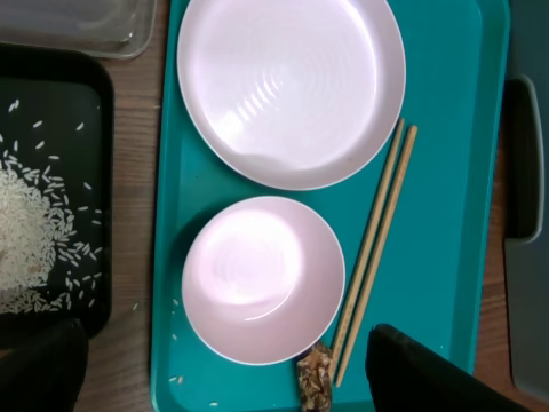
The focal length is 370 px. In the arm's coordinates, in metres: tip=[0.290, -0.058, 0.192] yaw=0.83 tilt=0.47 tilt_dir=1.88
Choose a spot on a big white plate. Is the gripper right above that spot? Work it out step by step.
Big white plate: pixel (292, 63)
Spot straight below the gripper: (165, 238)
Error right in the image ≈ 0.100 m
Error up in the image ≈ 0.139 m
Image right, in the arm's axes = (cos(yaw), sin(yaw)) = (cos(0.83), sin(0.83)) = (0.675, 0.738)
Image up, in the arm's axes = (-sin(yaw), cos(yaw)) = (-0.738, 0.675)
Move = error right × image right + error up × image up = 0.100 × (0.675, 0.738) + 0.139 × (-0.738, 0.675) = (-0.035, 0.168) m
New position = tip + move = (0.290, -0.058) + (-0.035, 0.168) = (0.255, 0.110) m
Distance to move = √((-0.035)² + 0.168²) = 0.172 m
Lined up (within 0.02 m)? 0.172 ≥ 0.02, so no
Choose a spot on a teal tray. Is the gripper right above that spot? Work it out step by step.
Teal tray: pixel (424, 299)
Spot straight below the gripper: (165, 238)
Error right in the image ≈ 0.241 m
Error up in the image ≈ -0.064 m
Image right, in the arm's axes = (cos(yaw), sin(yaw)) = (cos(0.83), sin(0.83)) = (0.675, 0.738)
Image up, in the arm's axes = (-sin(yaw), cos(yaw)) = (-0.738, 0.675)
Move = error right × image right + error up × image up = 0.241 × (0.675, 0.738) + (-0.064) × (-0.738, 0.675) = (0.210, 0.135) m
New position = tip + move = (0.290, -0.058) + (0.210, 0.135) = (0.500, 0.077) m
Distance to move = √(0.210² + 0.135²) = 0.250 m
Lined up (within 0.02 m)? 0.250 ≥ 0.02, so no
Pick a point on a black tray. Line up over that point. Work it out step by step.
Black tray: pixel (58, 80)
Spot straight below the gripper: (165, 238)
Error right in the image ≈ -0.074 m
Error up in the image ≈ 0.114 m
Image right, in the arm's axes = (cos(yaw), sin(yaw)) = (cos(0.83), sin(0.83)) = (0.675, 0.738)
Image up, in the arm's axes = (-sin(yaw), cos(yaw)) = (-0.738, 0.675)
Move = error right × image right + error up × image up = -0.074 × (0.675, 0.738) + 0.114 × (-0.738, 0.675) = (-0.134, 0.022) m
New position = tip + move = (0.290, -0.058) + (-0.134, 0.022) = (0.156, -0.036) m
Distance to move = √((-0.134)² + 0.022²) = 0.136 m
Lined up already (within 0.02 m)? 0.136 ≥ 0.02, so no
